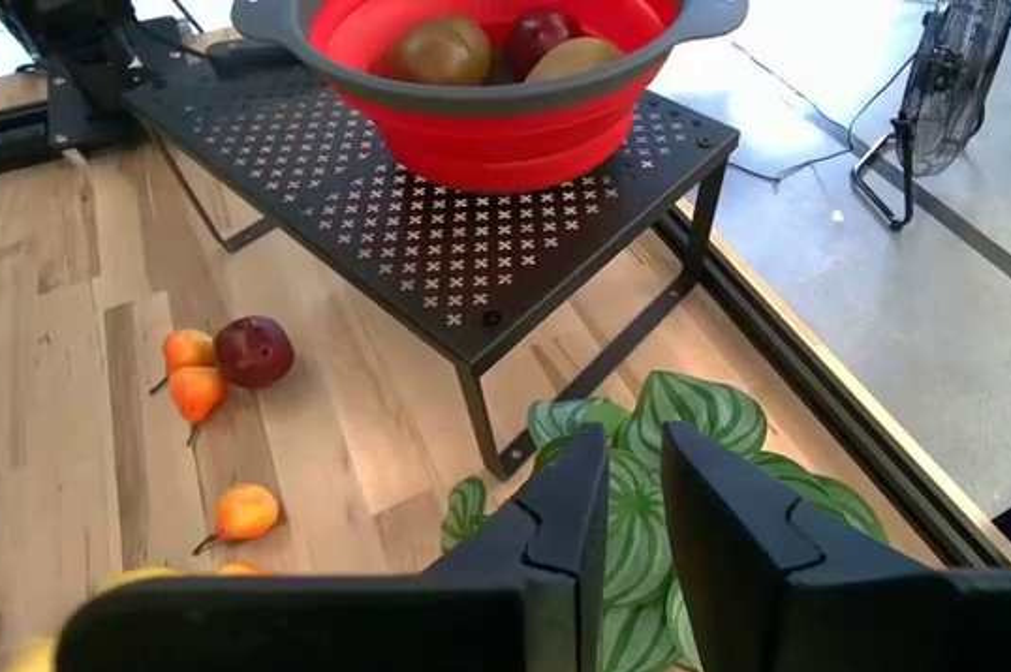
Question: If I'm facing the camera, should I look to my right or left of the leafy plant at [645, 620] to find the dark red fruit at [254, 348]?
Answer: Right.

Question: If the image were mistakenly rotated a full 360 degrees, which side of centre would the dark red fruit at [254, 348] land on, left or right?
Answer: Left.

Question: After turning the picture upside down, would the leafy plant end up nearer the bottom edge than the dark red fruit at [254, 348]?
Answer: No.

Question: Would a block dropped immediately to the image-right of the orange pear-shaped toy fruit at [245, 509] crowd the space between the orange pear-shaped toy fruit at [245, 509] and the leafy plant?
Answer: Yes.

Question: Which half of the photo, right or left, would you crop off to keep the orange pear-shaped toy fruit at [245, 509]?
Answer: Right.

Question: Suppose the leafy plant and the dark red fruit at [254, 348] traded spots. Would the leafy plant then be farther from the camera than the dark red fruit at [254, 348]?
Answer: Yes.

